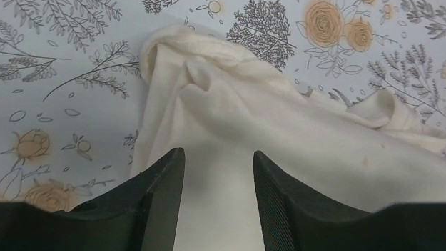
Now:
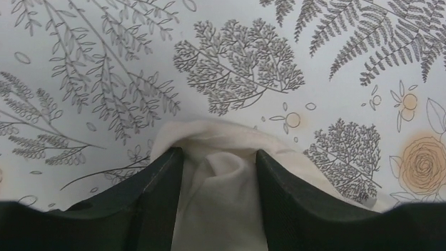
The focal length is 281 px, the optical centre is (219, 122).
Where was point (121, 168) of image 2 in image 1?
[88, 72]
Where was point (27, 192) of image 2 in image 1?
[15, 109]
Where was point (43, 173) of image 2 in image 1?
[23, 90]
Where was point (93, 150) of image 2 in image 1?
[60, 62]
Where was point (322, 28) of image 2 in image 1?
out of view
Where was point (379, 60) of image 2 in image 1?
out of view
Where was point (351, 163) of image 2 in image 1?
[268, 32]
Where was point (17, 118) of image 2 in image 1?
out of view
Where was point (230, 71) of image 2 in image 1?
out of view
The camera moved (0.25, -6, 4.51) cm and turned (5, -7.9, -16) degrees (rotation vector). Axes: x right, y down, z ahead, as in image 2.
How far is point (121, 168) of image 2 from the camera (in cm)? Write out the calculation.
Same point in image 1: (88, 72)
Lens distortion: small
Without the rotation = (88, 72) rotated by (-5, 7.9, 16) degrees = (148, 72)
Parallax in y = 72 - 168 = -96 px
Pixels from centre = 72 - 122 = -50 px
Depth = (focal length * move down - pixels from centre * move ahead) / parallax = (281 * (-6) - (-50) * 4.51) / (-96) = (-1686 - (-225.5)) / (-96) = -1460.5 / (-96) = 15.2 cm
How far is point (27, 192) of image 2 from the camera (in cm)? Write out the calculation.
Same point in image 1: (15, 109)
Lens distortion: small
Without the rotation = (15, 109) rotated by (-5, 7.9, 16) degrees = (77, 88)
Parallax in y = 88 - 192 = -104 px
Pixels from centre = 88 - 122 = -34 px
Depth = (focal length * move down - pixels from centre * move ahead) / parallax = (281 * (-6) - (-34) * 4.51) / (-104) = (-1686 - (-153.34)) / (-104) = -1532.66 / (-104) = 14.7 cm
